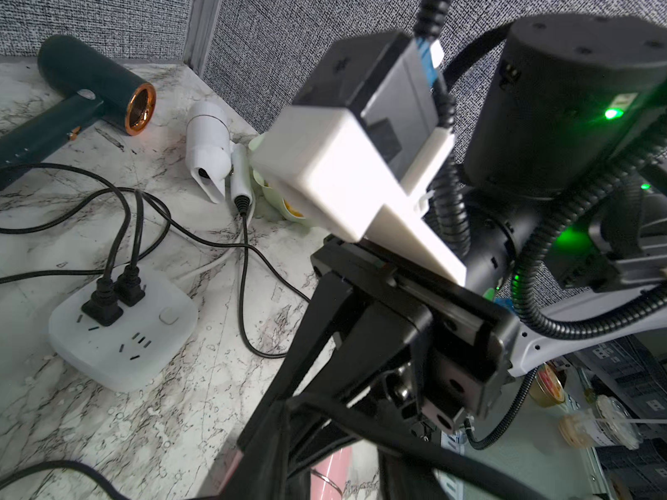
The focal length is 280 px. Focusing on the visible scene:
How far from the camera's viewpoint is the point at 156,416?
9.78 inches

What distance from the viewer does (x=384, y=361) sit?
99 millimetres

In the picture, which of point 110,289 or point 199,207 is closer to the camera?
point 110,289

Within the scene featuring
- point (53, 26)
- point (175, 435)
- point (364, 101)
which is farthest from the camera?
point (53, 26)

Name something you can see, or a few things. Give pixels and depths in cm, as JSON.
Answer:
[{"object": "white power strip", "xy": [161, 346], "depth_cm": 25.6}]

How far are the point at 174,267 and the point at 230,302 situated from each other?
78 millimetres

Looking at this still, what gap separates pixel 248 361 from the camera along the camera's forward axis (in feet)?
1.06

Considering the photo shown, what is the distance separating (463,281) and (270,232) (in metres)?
0.39

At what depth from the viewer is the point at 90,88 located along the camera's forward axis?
13.96 inches

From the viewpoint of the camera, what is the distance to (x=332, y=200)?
6.6 cm

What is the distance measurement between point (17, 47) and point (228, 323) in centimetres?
48.3

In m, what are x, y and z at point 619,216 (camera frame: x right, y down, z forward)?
(0.144, -0.016, 0.144)

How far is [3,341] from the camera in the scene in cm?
22.0

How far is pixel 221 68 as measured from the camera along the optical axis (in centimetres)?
65.4

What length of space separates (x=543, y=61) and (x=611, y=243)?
0.11 metres

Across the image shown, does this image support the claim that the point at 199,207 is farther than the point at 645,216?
Yes

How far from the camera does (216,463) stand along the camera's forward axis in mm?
255

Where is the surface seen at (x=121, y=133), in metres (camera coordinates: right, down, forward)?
(-0.310, -0.159, 0.403)
